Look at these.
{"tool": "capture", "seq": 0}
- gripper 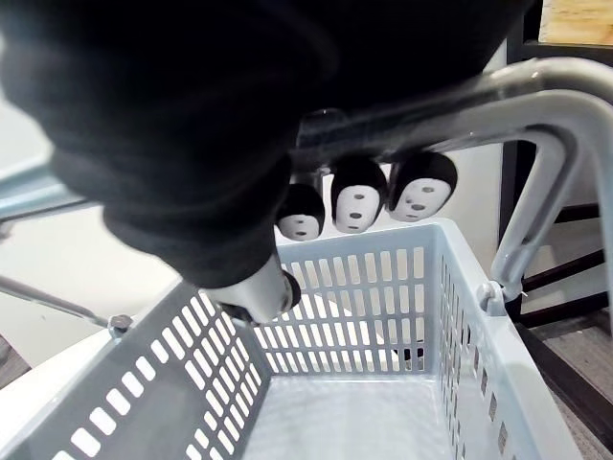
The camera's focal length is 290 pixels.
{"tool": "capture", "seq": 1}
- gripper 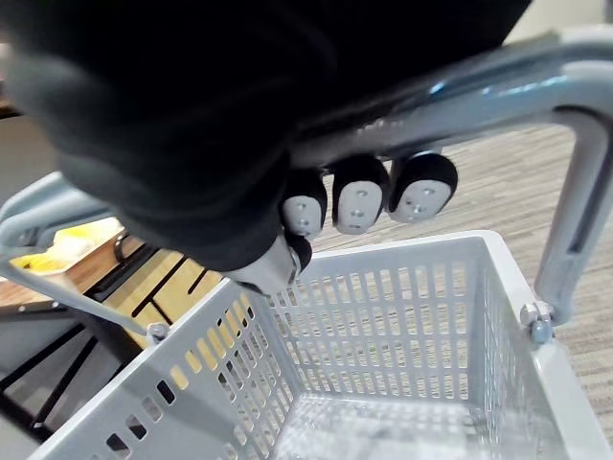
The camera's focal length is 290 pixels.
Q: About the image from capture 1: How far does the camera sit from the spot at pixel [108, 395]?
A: 20.2 cm
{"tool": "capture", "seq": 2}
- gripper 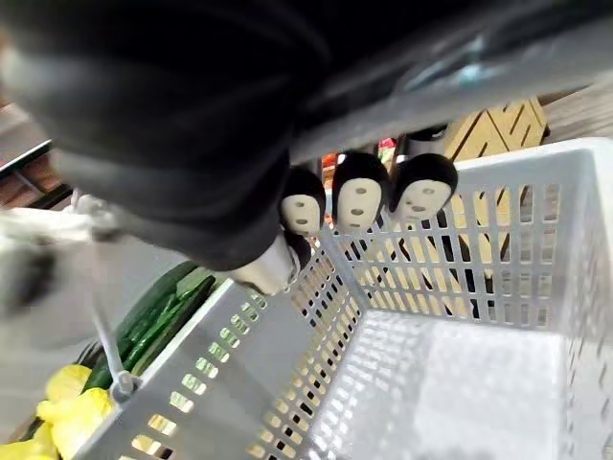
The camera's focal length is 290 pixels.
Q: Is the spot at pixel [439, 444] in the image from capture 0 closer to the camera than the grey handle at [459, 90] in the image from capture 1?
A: No
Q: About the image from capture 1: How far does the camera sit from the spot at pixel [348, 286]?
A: 31.0 cm
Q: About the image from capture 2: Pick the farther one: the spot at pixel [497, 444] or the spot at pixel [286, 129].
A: The spot at pixel [497, 444]
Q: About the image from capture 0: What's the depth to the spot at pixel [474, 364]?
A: 15.8 cm
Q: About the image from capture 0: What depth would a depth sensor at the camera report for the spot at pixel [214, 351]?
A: 29.4 cm
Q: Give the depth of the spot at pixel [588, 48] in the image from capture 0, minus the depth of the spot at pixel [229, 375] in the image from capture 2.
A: 10.8 cm
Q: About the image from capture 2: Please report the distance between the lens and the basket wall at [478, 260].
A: 26.4 cm
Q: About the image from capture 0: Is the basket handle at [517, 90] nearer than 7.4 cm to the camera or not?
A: Yes
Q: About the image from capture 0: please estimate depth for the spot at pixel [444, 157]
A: 7.4 cm
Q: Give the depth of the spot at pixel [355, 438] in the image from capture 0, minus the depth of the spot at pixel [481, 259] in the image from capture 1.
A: 5.9 cm
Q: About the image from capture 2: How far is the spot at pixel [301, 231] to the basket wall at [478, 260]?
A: 22.8 cm
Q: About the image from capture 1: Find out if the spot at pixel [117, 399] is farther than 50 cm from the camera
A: No
